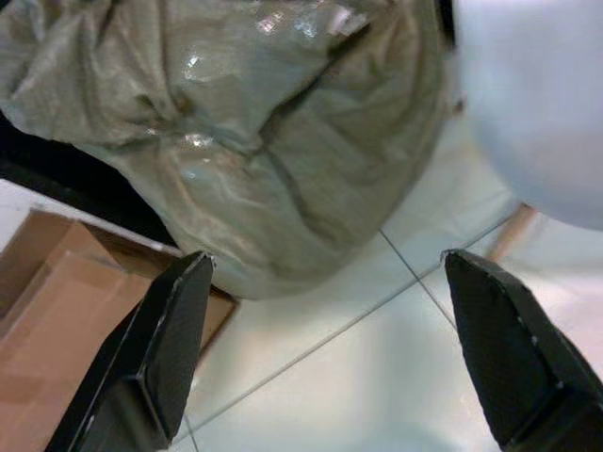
(1) When you look at this picture and think about how far things are from the camera, which would you say is nearer, the spot at pixel x=257, y=228 or the spot at pixel x=224, y=137?
Solution: spot at pixel x=224, y=137
(2) Using depth, how far is the spot at pixel x=257, y=228 from the spot at pixel x=285, y=91, in metres? Leave out the unit.
Solution: 0.219
(3) 0.04 m — is the spot at pixel x=177, y=400 closer than that to the camera?
Solution: no
(4) how far away is the spot at pixel x=116, y=123 from the spot at pixel x=335, y=152
[metres] Leave out the unit.
Solution: 0.268
(5) Depth estimate for the spot at pixel x=285, y=91, please. [metres] Leave out the unit.
Solution: 0.440
(6) Is distance camera to the spot at pixel x=526, y=214 smaller than 0.24 m?
Solution: no
(7) In this photo, does the spot at pixel x=335, y=152 lie less than 0.22 m from the point the shot was taken from?
Solution: no
(8) What's the camera depth reading for the spot at pixel x=116, y=123, in metres? Leave out the unit.
Solution: 0.443
